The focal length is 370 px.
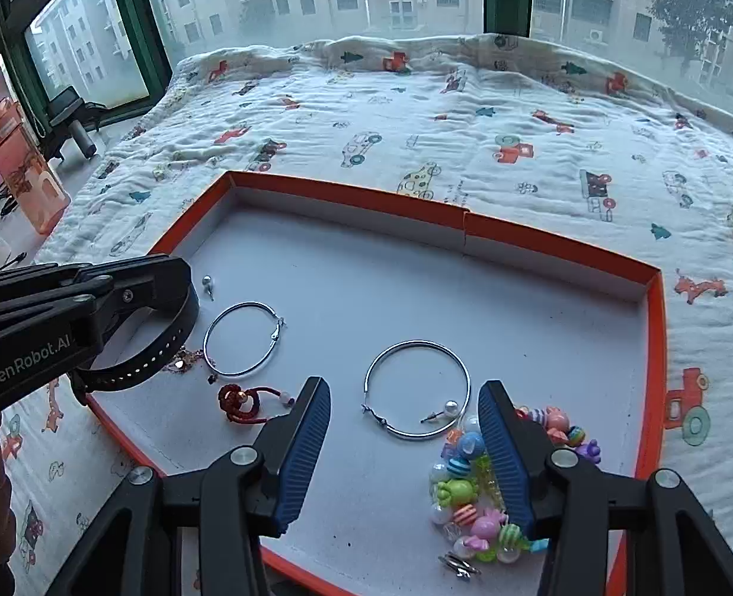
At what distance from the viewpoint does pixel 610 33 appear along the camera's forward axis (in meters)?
0.289

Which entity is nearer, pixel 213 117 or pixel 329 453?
pixel 329 453

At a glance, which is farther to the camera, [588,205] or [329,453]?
[588,205]

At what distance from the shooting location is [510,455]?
8.0cm

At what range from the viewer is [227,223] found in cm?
26.7

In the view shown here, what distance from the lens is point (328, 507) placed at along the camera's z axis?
5.59 inches

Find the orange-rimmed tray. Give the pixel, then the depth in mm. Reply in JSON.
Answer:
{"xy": [655, 355], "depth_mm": 133}

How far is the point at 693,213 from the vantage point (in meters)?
0.204

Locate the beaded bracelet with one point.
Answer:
[474,497]

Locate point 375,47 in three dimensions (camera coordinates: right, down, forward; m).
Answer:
(0.004, -0.323, 0.392)

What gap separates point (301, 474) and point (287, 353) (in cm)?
11.1

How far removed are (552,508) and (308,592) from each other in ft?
0.397

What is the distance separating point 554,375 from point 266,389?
14.4 cm

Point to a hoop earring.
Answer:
[243,338]

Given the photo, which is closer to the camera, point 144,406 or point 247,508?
point 247,508

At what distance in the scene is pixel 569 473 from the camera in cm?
6.5

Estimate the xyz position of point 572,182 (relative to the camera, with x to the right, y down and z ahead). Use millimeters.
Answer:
(159, -90, 241)

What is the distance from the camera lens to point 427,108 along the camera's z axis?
327 mm

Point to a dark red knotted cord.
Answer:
(240,402)

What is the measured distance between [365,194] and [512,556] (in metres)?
0.210

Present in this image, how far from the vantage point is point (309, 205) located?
247 millimetres
